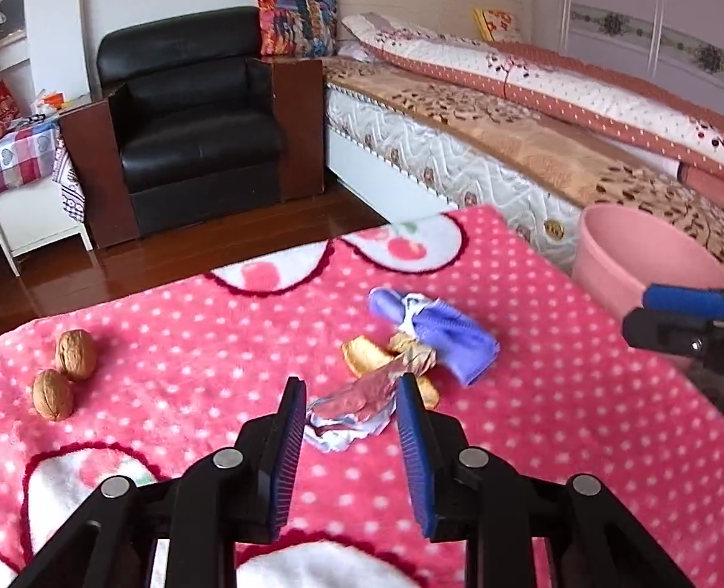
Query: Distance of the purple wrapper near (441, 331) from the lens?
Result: 243 mm
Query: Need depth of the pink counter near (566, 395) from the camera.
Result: 234 mm
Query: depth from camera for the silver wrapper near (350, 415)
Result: 196 mm
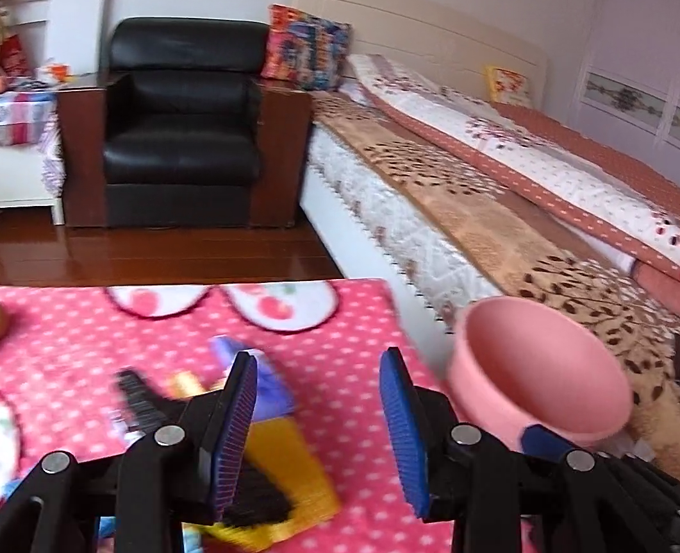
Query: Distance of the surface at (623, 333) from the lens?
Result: 464 mm
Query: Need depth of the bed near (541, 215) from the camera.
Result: 786 mm
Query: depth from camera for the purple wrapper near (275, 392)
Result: 278 mm
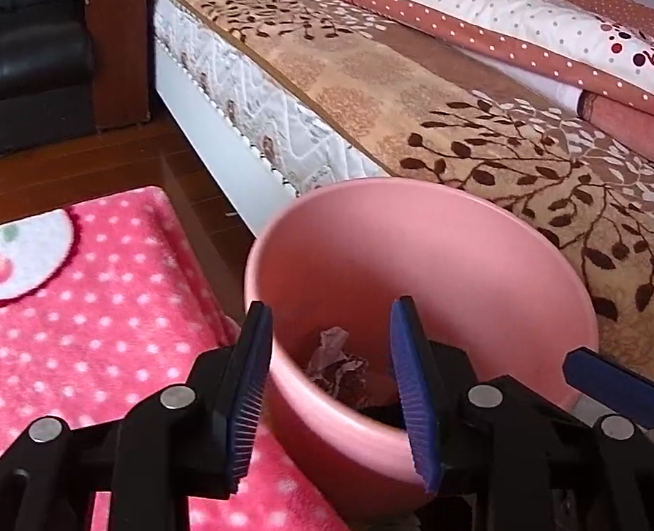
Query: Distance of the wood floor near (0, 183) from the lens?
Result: 1009 mm
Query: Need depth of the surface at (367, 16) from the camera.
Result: 734 mm
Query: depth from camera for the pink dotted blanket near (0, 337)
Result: 223 mm
